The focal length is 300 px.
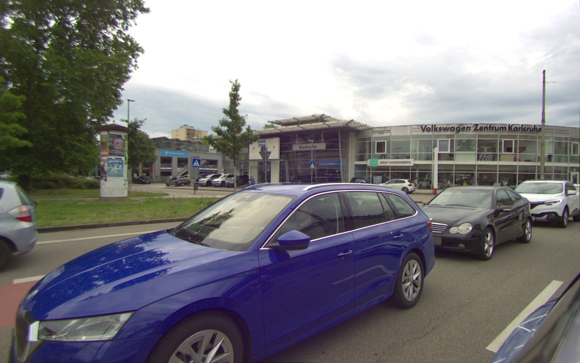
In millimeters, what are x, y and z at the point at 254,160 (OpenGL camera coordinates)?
(-4198, 2263, -39332)

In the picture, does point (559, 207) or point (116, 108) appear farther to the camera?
point (116, 108)

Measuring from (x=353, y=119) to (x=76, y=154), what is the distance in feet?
80.2

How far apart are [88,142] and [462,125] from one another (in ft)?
118

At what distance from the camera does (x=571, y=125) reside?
107ft

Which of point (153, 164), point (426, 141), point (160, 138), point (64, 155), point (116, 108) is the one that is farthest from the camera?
point (160, 138)

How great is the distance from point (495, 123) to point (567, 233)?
27.5 metres

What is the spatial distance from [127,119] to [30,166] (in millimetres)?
9288

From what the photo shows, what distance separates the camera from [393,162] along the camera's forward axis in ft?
111

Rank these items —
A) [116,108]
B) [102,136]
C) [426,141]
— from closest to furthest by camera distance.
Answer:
[102,136], [116,108], [426,141]

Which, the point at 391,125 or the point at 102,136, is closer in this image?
the point at 102,136

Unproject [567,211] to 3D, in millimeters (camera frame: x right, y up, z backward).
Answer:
(9271, -1056, -9893)

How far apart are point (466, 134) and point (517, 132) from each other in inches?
186

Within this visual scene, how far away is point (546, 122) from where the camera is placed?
3066cm

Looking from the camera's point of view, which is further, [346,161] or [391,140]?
[346,161]

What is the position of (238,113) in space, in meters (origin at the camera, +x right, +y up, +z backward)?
(-2.76, 3.57, -17.32)

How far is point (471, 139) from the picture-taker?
1328 inches

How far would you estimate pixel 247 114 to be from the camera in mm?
17062

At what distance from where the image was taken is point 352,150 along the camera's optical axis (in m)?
36.9

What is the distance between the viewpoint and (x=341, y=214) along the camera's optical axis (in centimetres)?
427

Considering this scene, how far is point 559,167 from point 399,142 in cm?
1743

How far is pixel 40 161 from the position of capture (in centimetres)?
2172

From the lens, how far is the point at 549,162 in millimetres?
31989
